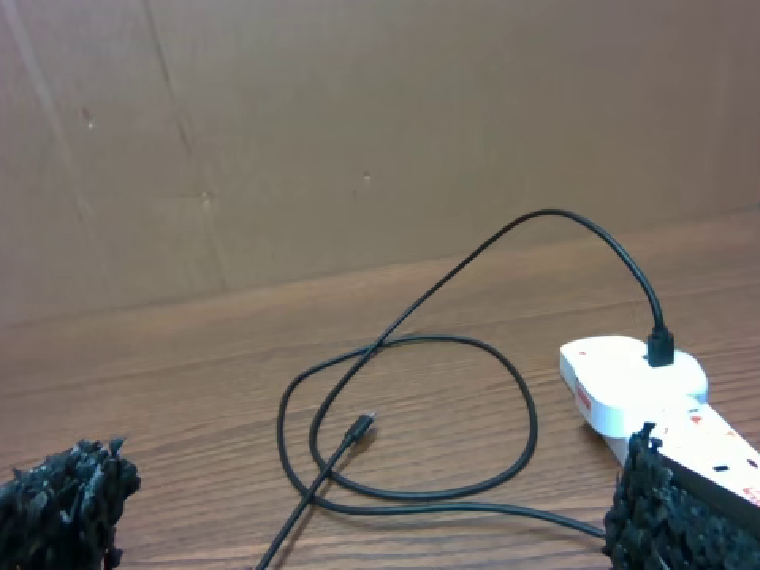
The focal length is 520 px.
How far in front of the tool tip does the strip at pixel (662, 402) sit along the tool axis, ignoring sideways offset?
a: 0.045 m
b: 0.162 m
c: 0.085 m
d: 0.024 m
b

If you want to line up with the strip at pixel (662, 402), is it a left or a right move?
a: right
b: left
a

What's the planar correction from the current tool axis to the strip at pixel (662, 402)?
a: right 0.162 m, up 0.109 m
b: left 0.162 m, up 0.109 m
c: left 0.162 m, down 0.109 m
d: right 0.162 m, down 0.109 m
d

